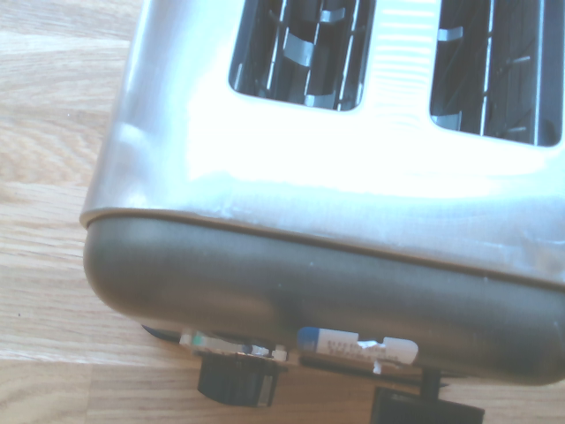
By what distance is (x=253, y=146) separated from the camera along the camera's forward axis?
14.1 cm

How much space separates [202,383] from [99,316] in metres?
0.10

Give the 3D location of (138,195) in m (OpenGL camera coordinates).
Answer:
(-0.039, 0.005, -0.144)

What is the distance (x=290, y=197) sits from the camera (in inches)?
5.40

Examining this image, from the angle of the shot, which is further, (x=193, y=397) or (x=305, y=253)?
(x=193, y=397)

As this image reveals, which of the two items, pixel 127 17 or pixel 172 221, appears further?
pixel 127 17

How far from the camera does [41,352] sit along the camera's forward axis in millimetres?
304

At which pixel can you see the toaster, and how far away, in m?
[335,176], 0.139 m

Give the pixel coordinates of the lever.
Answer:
(426,410)

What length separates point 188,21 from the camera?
156 mm

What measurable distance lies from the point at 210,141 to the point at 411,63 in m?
0.06

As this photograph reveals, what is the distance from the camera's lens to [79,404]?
29.7 cm

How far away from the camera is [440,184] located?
139 mm

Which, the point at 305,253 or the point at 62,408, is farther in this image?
the point at 62,408

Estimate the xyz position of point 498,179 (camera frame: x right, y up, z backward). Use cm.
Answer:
(5.6, 0.9, -14.0)

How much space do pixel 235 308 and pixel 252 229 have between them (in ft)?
0.07

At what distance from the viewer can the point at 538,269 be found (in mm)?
135

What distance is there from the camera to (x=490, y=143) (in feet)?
0.47
